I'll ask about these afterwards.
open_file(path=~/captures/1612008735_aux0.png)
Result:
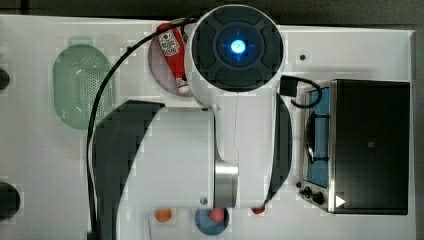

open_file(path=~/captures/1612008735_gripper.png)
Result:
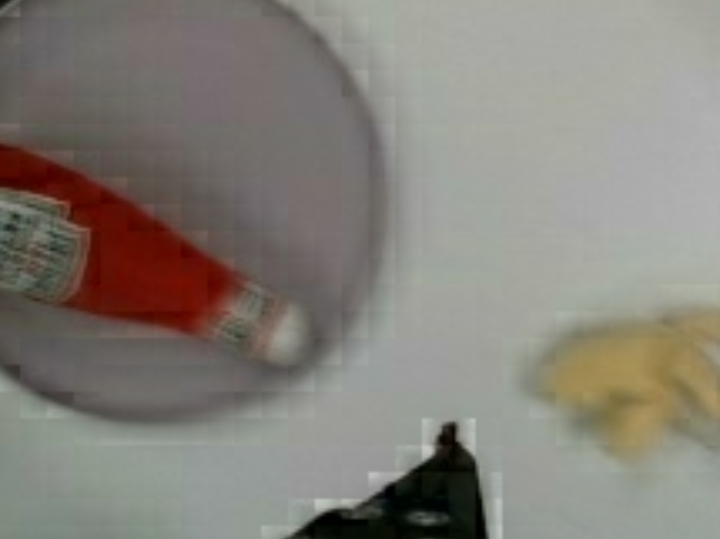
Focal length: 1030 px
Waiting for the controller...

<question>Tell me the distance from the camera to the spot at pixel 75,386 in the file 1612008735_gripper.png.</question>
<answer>57.5 cm</answer>
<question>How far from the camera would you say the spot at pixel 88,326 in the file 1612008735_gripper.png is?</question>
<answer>57.4 cm</answer>
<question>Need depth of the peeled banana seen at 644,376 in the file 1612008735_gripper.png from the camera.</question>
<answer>55.9 cm</answer>
